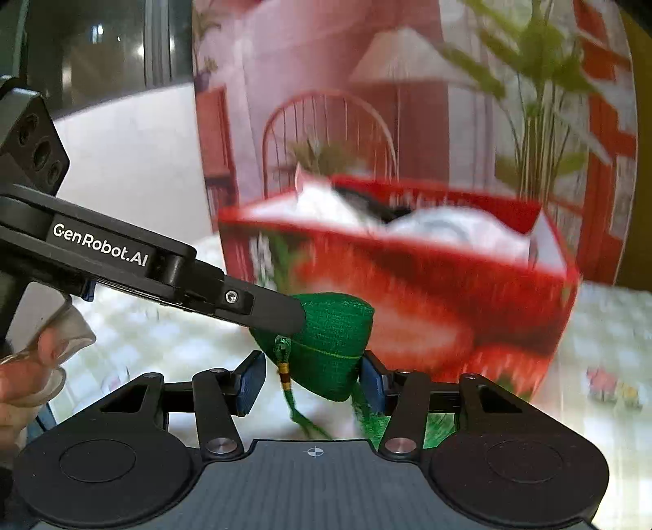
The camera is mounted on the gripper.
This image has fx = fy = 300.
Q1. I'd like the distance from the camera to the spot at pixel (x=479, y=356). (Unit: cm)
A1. 18.5

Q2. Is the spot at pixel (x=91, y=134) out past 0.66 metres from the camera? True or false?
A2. True

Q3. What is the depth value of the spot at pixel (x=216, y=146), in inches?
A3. 37.2

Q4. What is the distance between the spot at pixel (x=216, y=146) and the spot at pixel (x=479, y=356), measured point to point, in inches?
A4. 40.4

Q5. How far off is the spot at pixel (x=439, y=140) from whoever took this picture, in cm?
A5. 51.8

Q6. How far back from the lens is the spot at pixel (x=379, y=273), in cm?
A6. 21.0

